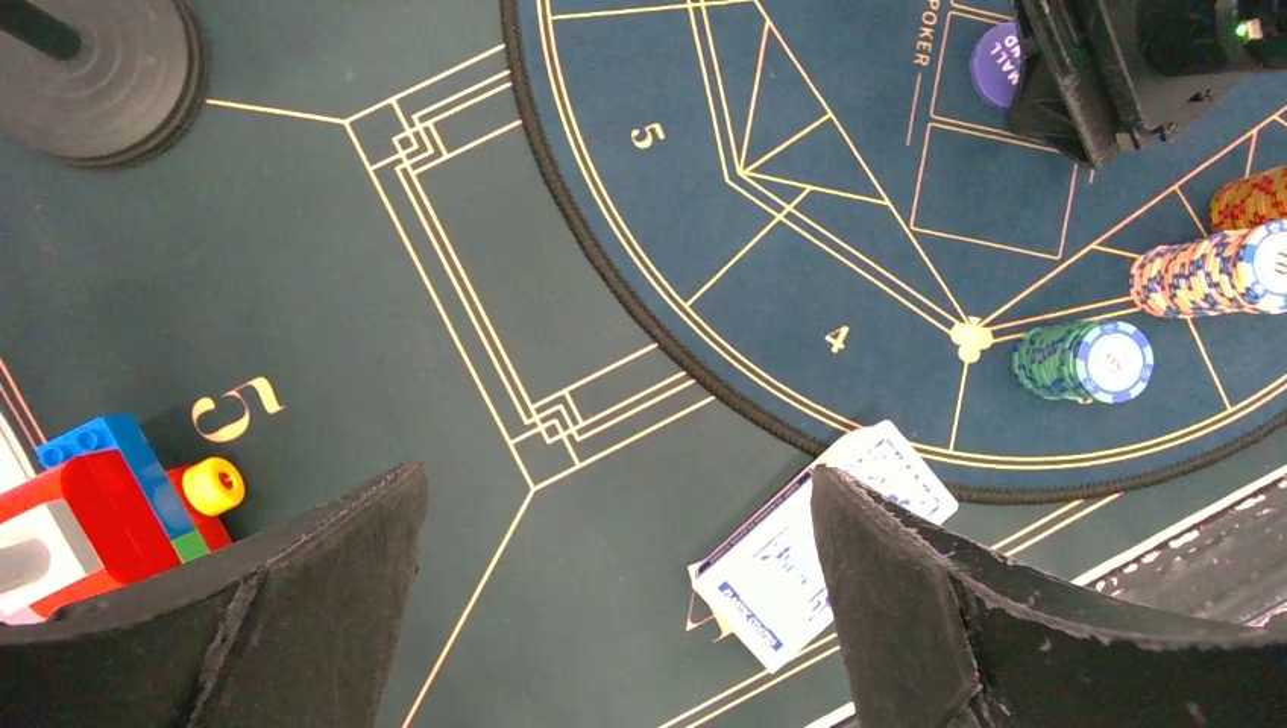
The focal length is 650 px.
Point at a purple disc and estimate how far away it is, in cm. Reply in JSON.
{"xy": [999, 59], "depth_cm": 35.7}
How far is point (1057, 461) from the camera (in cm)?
36.6
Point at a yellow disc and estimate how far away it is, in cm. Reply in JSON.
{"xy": [211, 478], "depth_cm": 31.8}
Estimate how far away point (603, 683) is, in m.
0.355
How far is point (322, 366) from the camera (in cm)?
34.0
